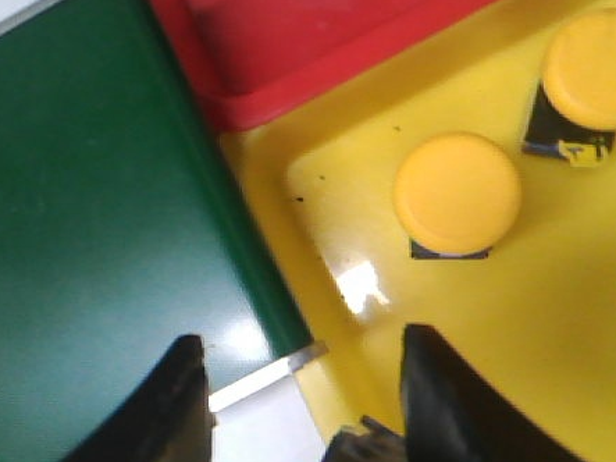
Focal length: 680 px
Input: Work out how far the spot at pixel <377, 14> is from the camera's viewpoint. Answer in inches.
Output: about 11.5 inches
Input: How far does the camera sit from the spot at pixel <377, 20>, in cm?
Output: about 29.2 centimeters
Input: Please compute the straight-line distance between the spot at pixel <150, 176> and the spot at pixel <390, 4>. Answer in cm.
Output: about 13.3 centimeters
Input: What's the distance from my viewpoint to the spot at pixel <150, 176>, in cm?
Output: about 23.1 centimeters
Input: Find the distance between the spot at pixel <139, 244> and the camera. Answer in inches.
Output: about 9.0 inches
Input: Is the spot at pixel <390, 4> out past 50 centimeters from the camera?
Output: no
